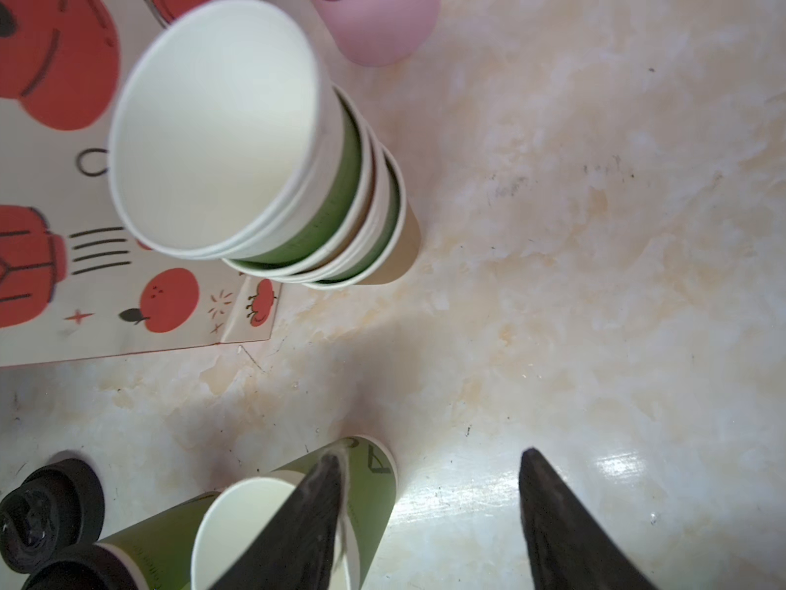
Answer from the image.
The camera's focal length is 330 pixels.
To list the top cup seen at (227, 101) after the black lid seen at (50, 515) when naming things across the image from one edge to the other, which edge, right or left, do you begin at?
left
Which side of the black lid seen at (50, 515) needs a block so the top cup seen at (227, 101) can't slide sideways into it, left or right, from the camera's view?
right
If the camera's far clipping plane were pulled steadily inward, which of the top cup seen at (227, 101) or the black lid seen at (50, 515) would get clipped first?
the black lid
